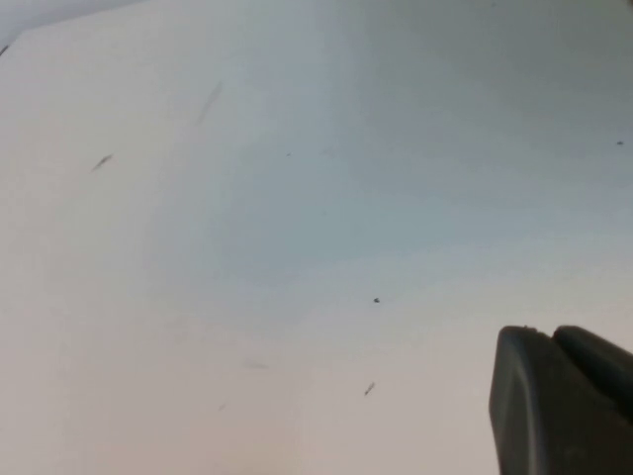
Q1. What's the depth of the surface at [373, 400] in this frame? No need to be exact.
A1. I'd say 26 centimeters.

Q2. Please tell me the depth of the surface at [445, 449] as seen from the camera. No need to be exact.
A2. Depth: 23 centimeters.

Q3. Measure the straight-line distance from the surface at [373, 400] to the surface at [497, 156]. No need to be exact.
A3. Looks like 18 centimeters.

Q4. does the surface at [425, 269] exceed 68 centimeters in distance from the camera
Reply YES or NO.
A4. NO.

